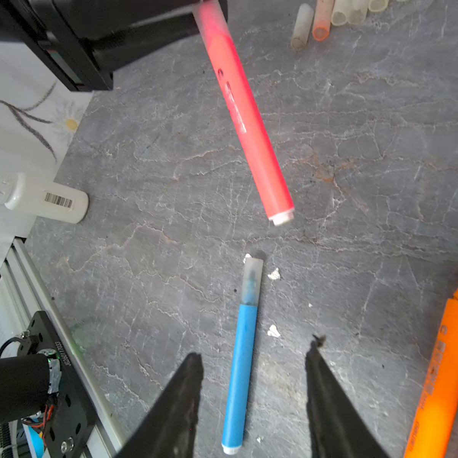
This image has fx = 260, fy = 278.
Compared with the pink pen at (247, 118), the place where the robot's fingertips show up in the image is lower.
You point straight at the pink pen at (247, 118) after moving 0.0 inches to the right and 2.8 inches up.
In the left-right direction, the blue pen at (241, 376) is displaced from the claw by 0.2 inches to the left.
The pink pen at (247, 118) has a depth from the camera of 5.4 inches.
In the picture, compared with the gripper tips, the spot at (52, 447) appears lower.
